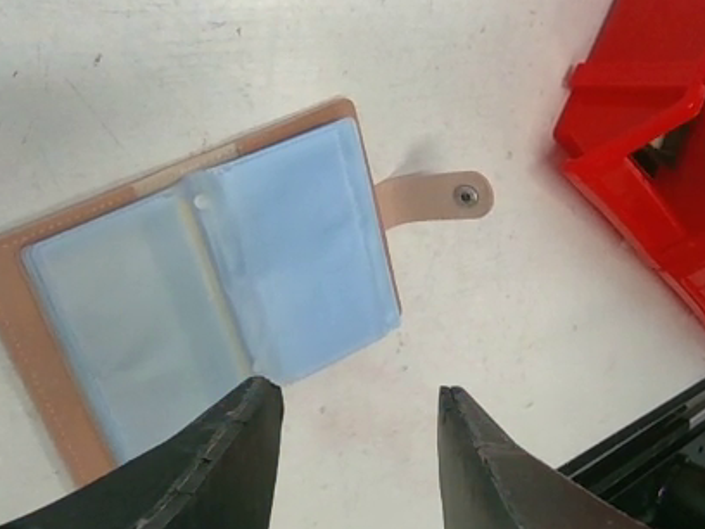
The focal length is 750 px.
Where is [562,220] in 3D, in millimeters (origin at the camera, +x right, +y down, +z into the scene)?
(122, -25, 429)

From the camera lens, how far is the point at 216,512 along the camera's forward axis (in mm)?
96

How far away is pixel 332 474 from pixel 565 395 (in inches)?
7.31

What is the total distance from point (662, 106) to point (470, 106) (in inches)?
3.63

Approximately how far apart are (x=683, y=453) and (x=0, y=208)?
1.741 feet

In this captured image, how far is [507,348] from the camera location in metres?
0.418

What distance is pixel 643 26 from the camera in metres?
0.394

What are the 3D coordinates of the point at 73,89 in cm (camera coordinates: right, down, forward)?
(-9.0, -5.6, 24.8)

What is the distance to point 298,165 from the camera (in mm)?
293

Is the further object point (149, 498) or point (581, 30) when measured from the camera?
point (581, 30)

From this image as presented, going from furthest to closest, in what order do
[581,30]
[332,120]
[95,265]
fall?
[581,30] → [332,120] → [95,265]

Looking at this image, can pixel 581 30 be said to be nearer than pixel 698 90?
No

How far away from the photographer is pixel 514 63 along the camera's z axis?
0.380m

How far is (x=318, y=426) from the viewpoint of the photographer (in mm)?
339

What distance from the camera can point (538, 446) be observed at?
0.456 meters

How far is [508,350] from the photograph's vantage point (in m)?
0.418

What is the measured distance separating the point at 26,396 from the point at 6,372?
0.038 ft

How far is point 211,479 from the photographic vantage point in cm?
9.3

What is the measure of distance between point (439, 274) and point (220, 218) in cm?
13.4

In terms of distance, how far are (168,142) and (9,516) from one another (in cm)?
14.1

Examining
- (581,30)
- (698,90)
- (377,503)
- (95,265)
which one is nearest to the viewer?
(95,265)

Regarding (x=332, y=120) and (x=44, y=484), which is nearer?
(x=44, y=484)

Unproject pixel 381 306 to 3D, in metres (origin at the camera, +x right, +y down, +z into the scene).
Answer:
(0.013, 0.019, 0.327)
